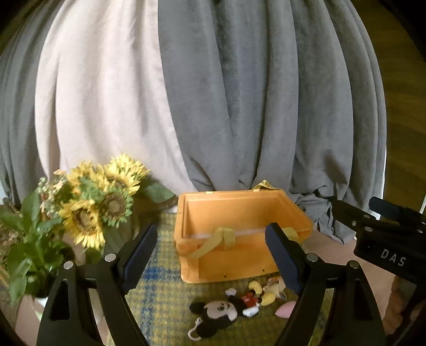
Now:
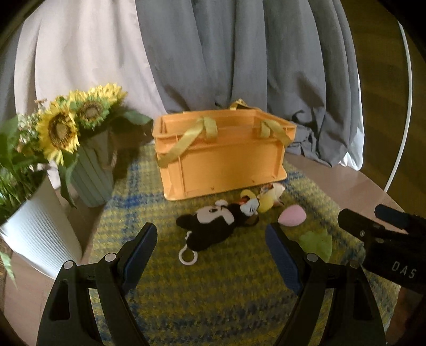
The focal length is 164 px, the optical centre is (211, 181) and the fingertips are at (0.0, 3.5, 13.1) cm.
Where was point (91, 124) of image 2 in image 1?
[115, 224]
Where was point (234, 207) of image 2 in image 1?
[239, 302]
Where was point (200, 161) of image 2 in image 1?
[217, 256]
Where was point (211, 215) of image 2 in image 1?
[218, 312]
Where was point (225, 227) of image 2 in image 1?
[228, 322]
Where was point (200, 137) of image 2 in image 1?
[219, 246]
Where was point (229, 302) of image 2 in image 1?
out of view
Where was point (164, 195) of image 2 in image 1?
[180, 275]
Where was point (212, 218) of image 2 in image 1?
[219, 315]
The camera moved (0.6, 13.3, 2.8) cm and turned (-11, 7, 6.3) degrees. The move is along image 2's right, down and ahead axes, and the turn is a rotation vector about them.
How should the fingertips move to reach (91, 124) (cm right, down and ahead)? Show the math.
In image 1: (115, 224)
Lens distortion: too large to triangulate
Depth ≈ 19.3 cm
Right of the camera ≈ -18.6 cm
Down from the camera ≈ -8.8 cm
From the fingertips = (right, down, depth) - fingertips = (-18.6, -8.8, 19.3) - (0.0, 3.5, 13.1) = (-18.6, -12.3, 6.2) cm
Between the fingers? no
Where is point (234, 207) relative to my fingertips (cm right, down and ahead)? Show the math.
In image 1: (239, 302)
Lens distortion: too large to triangulate
Depth ≈ 25.9 cm
Right of the camera ≈ 3.8 cm
Down from the camera ≈ 4.2 cm
From the fingertips = (right, down, depth) - fingertips = (3.8, 4.2, 25.9) - (0.0, 3.5, 13.1) = (3.8, 0.7, 12.8) cm
Between the fingers? no
